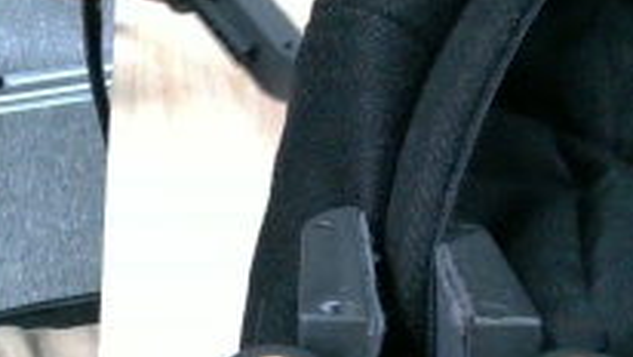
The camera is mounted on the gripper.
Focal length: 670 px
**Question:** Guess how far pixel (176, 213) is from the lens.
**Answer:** 31.3 cm.

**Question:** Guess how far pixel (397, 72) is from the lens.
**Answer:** 9.9 cm.

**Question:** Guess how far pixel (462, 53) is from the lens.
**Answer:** 9.2 cm.

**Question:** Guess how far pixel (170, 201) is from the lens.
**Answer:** 31.7 cm.

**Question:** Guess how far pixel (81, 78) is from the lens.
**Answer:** 122.5 cm.

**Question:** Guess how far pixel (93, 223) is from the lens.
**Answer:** 106.1 cm.

